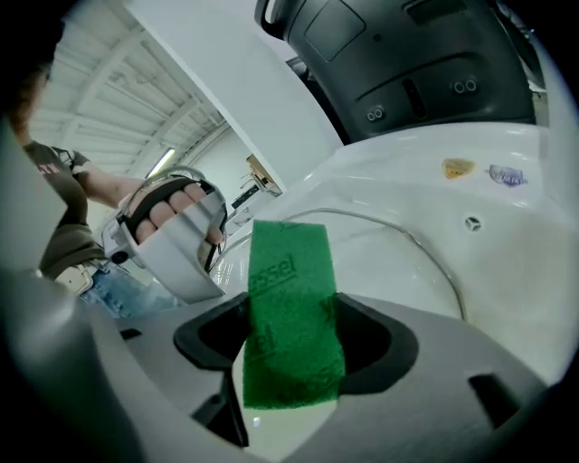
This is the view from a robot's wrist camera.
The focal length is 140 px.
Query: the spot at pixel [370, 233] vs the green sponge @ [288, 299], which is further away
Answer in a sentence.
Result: Measured from the camera, the farther of the spot at pixel [370, 233] and the green sponge @ [288, 299] is the spot at pixel [370, 233].
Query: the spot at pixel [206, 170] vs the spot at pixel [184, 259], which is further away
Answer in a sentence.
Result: Measured from the camera, the farther of the spot at pixel [206, 170] and the spot at pixel [184, 259] is the spot at pixel [206, 170].
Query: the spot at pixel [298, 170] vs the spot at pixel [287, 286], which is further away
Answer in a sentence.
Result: Measured from the camera, the farther of the spot at pixel [298, 170] and the spot at pixel [287, 286] is the spot at pixel [298, 170].
